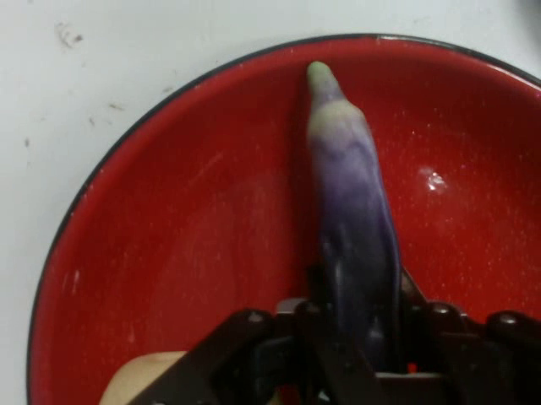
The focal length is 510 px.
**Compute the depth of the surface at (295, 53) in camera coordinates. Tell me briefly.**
Roughly 203 millimeters.

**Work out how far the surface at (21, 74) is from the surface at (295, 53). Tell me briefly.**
My estimate is 142 millimeters.

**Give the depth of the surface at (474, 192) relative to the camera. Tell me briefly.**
That's 211 millimeters.

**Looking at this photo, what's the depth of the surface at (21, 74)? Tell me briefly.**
254 millimeters from the camera.

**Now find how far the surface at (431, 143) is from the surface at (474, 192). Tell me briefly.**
Roughly 27 millimeters.

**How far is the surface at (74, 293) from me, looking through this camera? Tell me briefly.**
The depth is 203 millimeters.

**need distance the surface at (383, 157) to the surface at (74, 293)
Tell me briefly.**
My estimate is 138 millimeters.

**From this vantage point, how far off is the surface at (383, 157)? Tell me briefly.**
Maybe 218 millimeters.

